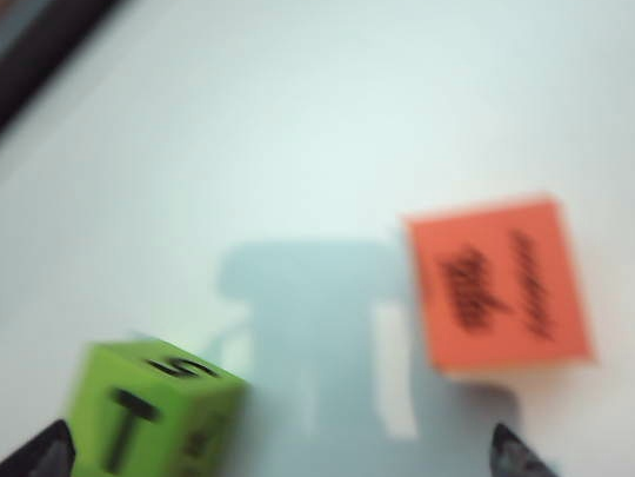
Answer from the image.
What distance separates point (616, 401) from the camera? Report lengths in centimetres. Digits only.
20.2

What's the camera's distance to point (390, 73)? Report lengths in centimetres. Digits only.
24.5

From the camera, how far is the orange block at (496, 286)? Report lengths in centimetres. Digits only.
17.3

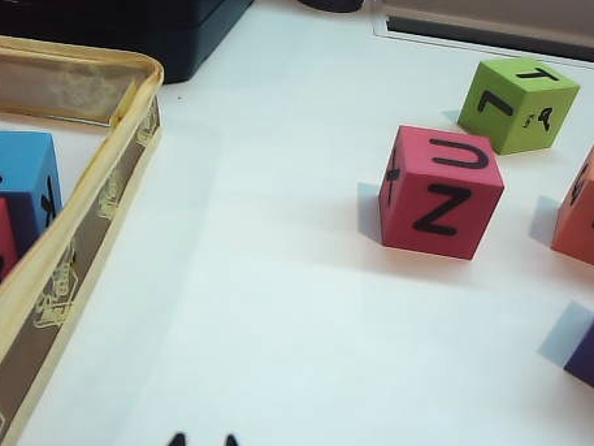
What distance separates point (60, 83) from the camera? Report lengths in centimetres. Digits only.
36.9

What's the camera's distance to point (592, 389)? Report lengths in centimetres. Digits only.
27.5

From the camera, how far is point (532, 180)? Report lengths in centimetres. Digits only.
41.4

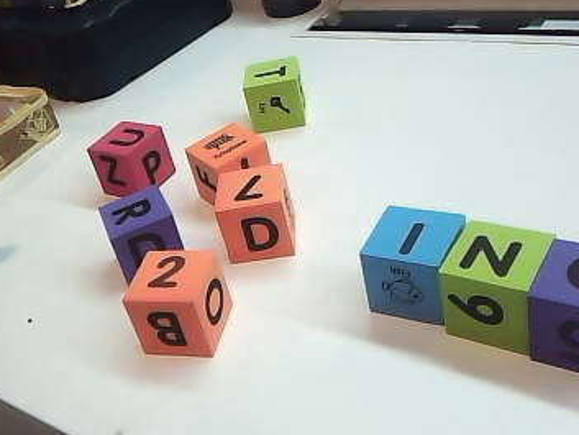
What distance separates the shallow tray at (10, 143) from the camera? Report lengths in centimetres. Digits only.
76.0

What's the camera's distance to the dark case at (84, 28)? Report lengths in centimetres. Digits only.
81.8

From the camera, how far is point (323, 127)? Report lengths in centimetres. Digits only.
70.6

